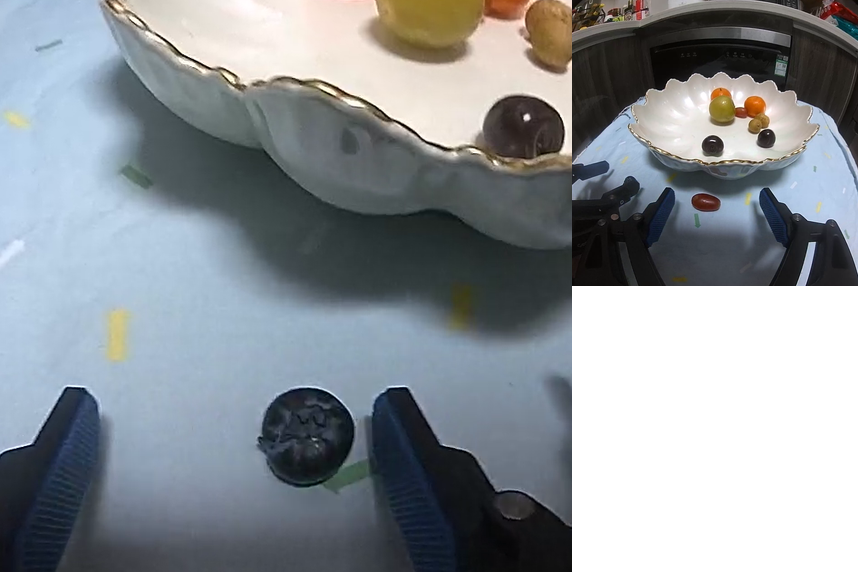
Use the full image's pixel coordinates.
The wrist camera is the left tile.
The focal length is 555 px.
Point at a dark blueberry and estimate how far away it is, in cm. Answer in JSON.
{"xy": [307, 437], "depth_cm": 11.6}
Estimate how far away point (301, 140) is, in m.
0.11
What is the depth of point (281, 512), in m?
0.11
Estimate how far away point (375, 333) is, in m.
0.14
